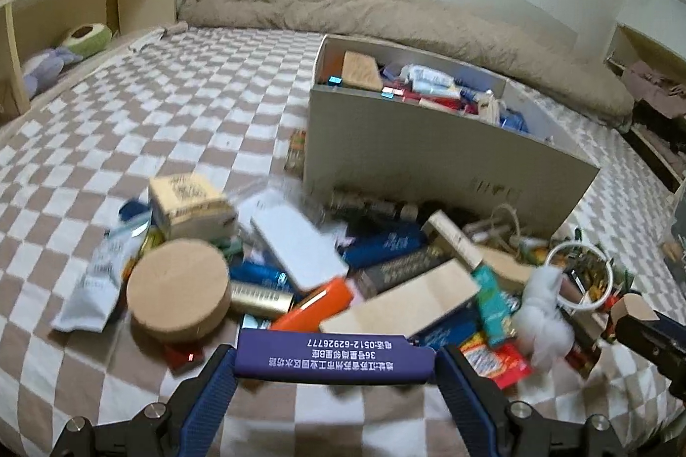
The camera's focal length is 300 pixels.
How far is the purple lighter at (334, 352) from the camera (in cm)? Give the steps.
Physical span ≈ 1.9 cm
Edge pixels: (333, 385), (335, 334)
Apparent span = √((335 - 333)² + (385 - 334)²) = 51 px
Distance = focal length × physical span / apparent span = 300 × 1.9 / 51 = 11.2 cm
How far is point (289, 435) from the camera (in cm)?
14.7
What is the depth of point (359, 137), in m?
0.219
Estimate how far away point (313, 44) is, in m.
0.661
